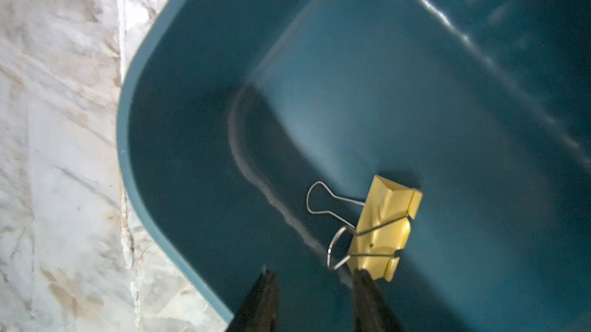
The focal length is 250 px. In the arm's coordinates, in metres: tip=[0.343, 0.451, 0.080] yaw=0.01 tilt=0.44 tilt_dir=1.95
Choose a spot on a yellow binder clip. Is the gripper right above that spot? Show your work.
Yellow binder clip: pixel (380, 233)
Going straight down, the gripper lands at: (332, 227)
Offset right in the image ~ 0.027 m
Offset up in the image ~ 0.003 m
Image right, in the arm's axes = (cos(yaw), sin(yaw)) = (cos(0.01), sin(0.01)) = (1.000, 0.010)
Image up, in the arm's axes = (-sin(yaw), cos(yaw)) = (-0.010, 1.000)
Move = offset right * image right + offset up * image up = 0.027 * (1.000, 0.010) + 0.003 * (-0.010, 1.000) = (0.027, 0.003) m
New position = tip + move = (0.343, 0.451) + (0.027, 0.003) = (0.370, 0.454) m
Distance to move = sqrt(0.027**2 + 0.003**2) = 0.027 m
Lined up (within 0.02 m)? 0.027 >= 0.02, so no
